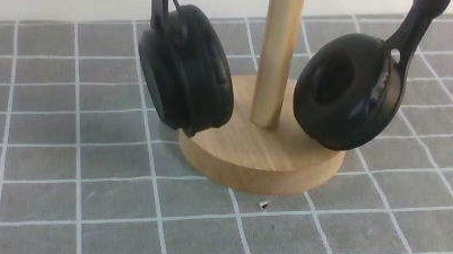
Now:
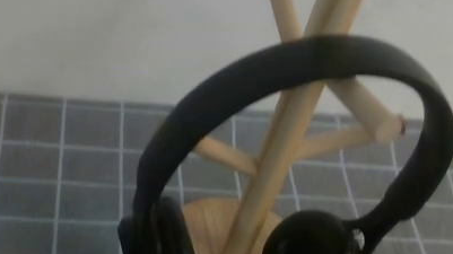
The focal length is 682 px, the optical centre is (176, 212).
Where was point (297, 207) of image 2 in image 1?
hidden
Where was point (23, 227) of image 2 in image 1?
[44, 118]
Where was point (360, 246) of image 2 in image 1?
[397, 61]
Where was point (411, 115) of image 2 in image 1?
hidden
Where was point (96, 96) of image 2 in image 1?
[107, 17]
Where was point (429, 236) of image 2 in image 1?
out of view
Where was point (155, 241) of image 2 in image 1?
[181, 35]
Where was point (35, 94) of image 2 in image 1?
[46, 20]
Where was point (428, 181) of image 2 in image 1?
out of view
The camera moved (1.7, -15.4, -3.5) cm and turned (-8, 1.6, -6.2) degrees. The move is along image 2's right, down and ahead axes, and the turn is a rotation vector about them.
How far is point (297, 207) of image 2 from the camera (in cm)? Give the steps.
Match in image 1: hidden, so can't triangulate
Estimated depth ≈ 55.5 cm
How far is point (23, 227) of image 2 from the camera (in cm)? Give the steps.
Match in image 1: (44, 118)
Lens distortion: small
Without the rotation = (44, 118) rotated by (8, -1.6, 6.2) degrees = (36, 2)
Parallax in y = 2 - 227 = -225 px
Pixels from centre = 2 - 212 = -210 px
Depth = (focal length * move down - pixels from centre * move ahead) / parallax = (682 * (-15.4) - (-210) * (-3.5)) / (-225) = (-10502.8 - 735) / (-225) = -11237.8 / (-225) = 49.9 cm
